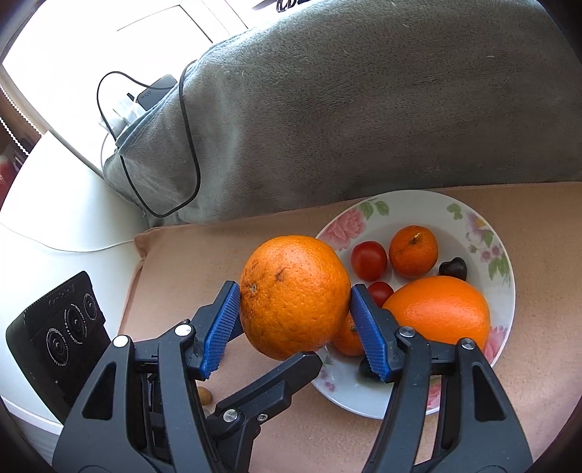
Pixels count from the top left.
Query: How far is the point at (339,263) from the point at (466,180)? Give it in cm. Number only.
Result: 15.1
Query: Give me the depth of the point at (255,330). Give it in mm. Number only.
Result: 106
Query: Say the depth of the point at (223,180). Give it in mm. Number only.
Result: 219
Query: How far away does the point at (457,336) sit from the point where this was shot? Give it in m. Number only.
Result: 0.082
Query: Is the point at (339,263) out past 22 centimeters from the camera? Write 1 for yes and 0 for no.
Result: 0
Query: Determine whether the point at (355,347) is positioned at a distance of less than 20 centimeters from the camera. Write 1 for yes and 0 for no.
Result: 1
